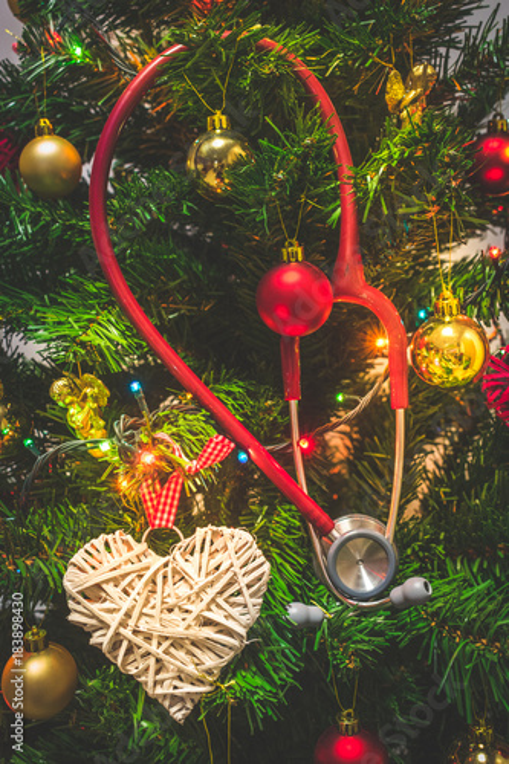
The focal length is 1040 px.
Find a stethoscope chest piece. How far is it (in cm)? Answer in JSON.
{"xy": [361, 558], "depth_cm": 60.0}
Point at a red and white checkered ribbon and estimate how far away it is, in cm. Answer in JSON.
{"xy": [173, 486], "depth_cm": 60.0}
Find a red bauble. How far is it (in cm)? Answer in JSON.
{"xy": [294, 298], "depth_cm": 59.3}
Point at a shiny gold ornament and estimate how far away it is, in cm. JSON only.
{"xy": [450, 346], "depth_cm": 63.4}
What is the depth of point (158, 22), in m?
0.701
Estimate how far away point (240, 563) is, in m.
0.569
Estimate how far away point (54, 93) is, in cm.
74.2
